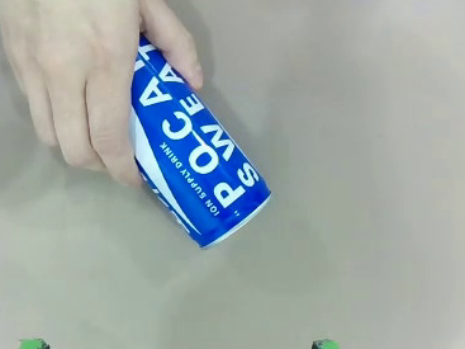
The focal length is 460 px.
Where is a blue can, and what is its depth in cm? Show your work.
Location: (198, 171)
Edge pixels: (142, 171), (212, 114)
Apparent size = √((212 − 142)² + (171 − 114)²) = 90 px
Actual size ≈ 4.7 cm
Depth = focal length × actual size / apparent size = 460 × 4.7 / 90 = 24.0 cm
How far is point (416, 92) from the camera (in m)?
0.279
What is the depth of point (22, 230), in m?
0.277
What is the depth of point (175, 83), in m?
0.230
